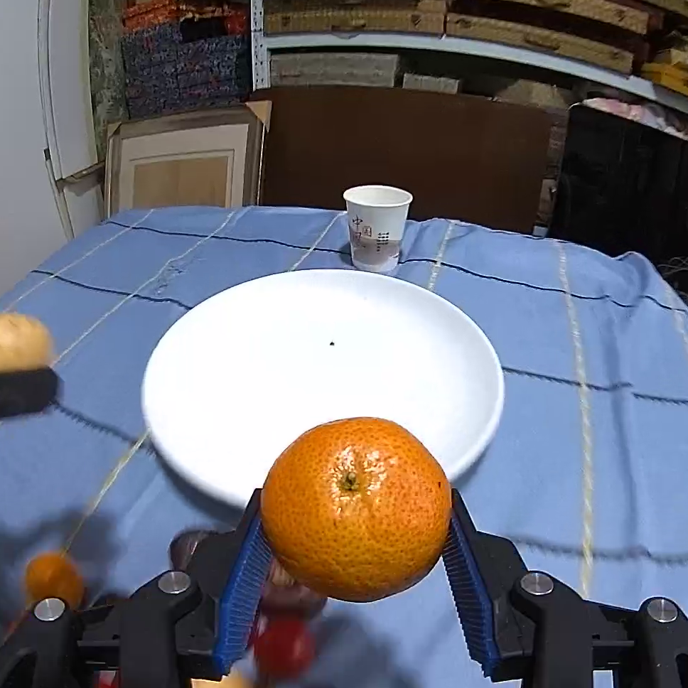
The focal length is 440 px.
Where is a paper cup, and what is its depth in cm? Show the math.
Pixel: (377, 211)
Edges: (347, 222), (403, 232)
Size in pixels = sqrt((403 - 347)**2 + (232 - 222)**2) = 57 px
Actual size ~ 5.9 cm
Depth = focal length * actual size / size in pixels = 440 * 5.9 / 57 = 45.5 cm
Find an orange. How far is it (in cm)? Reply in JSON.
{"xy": [357, 500], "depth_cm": 9.1}
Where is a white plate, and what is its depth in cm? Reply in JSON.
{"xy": [278, 355], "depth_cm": 35.2}
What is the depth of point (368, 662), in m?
0.188
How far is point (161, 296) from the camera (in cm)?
43.1
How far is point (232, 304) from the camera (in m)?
0.364
